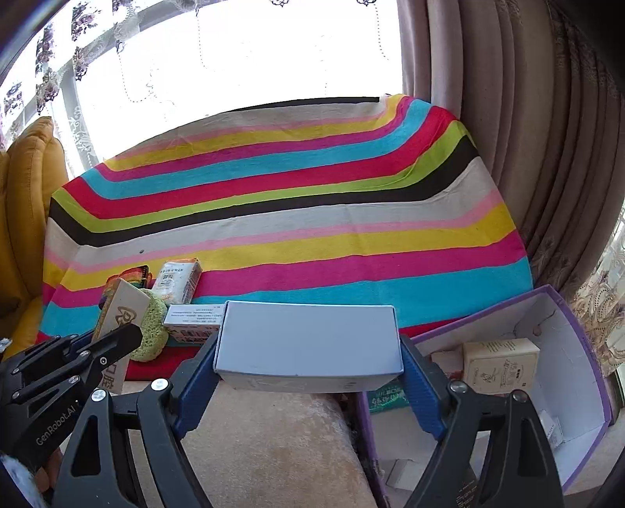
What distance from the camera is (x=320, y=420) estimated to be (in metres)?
0.158

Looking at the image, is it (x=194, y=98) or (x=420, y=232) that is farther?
(x=194, y=98)

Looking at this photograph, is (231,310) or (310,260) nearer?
(231,310)

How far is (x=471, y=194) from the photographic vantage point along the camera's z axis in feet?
1.004

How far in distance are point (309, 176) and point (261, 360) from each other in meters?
0.429

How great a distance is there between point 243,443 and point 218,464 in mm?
23

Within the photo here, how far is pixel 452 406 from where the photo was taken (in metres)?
0.060

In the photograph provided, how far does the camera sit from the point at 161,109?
1.530ft

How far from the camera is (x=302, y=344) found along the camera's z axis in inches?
3.88

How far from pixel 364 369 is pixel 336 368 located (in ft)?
0.039

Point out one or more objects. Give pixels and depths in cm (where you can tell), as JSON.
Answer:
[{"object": "beige carton", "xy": [500, 364], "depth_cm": 18.3}, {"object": "yellow cushion", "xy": [27, 215]}, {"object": "white box", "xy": [309, 338], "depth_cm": 10.0}, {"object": "purple storage box", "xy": [586, 352]}]

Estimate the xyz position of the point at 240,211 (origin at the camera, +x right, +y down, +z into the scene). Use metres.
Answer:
(-0.115, -0.100, 0.394)

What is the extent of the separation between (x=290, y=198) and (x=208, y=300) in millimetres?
237

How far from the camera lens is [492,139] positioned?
319mm

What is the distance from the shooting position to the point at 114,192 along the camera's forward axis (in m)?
0.456

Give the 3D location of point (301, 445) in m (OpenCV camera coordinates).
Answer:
(-0.004, 0.113, 0.126)

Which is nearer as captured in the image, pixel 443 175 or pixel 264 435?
pixel 264 435

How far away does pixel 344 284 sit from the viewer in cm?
25.7
